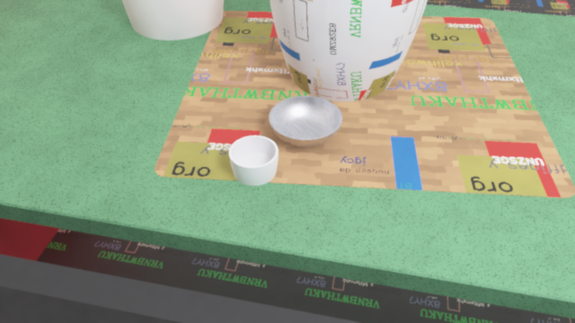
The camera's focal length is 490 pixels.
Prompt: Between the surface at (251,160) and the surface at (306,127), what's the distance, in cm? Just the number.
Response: 9.7

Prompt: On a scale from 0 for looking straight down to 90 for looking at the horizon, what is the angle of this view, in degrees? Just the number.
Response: 48

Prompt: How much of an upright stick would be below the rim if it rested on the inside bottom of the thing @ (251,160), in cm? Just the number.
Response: 2.4

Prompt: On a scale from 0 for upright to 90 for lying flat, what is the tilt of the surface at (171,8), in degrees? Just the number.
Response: 5

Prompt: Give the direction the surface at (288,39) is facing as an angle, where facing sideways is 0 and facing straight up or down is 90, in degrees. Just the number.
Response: 11

